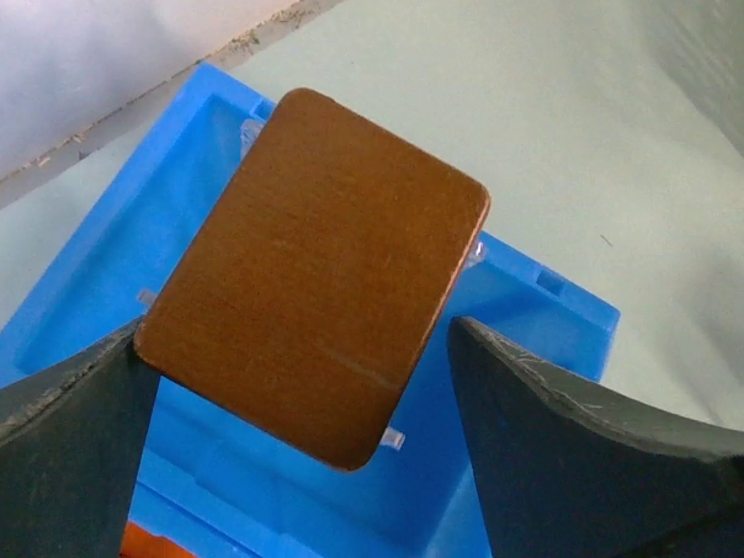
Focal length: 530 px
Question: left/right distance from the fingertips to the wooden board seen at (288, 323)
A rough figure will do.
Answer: 4 millimetres to the left

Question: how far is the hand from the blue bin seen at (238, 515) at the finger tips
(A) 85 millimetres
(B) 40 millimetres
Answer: A

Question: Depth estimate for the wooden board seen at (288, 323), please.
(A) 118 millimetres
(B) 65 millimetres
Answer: A

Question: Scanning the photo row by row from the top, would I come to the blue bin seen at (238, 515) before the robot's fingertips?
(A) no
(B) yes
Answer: A

